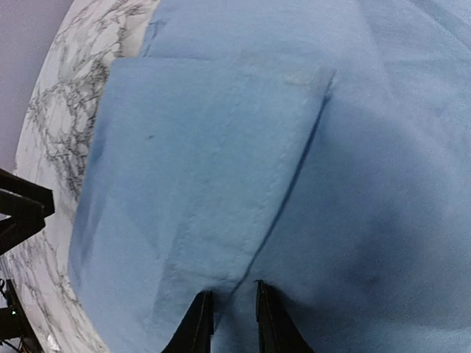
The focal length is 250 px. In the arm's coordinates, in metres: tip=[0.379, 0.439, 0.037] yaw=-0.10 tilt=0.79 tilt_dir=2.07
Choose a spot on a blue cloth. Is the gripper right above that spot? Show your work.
Blue cloth: pixel (282, 143)
Going straight down, the gripper lands at: (236, 300)
Gap right in the image: about 0.022 m
Gap up in the image: about 0.062 m
Image right, in the arm's axes = (cos(yaw), sin(yaw)) = (cos(-0.10), sin(-0.10)) = (0.995, -0.100)
Image up, in the arm's axes = (-sin(yaw), cos(yaw)) = (0.100, 0.995)
Move = gap right * image right + gap up * image up = 0.022 * (0.995, -0.100) + 0.062 * (0.100, 0.995) = (0.028, 0.059) m
New position = tip + move = (0.379, 0.439) + (0.028, 0.059) = (0.407, 0.498) m
Distance to move = sqrt(0.028^2 + 0.059^2) = 0.065 m
Lined up (within 0.02 m)? 0.065 >= 0.02, so no
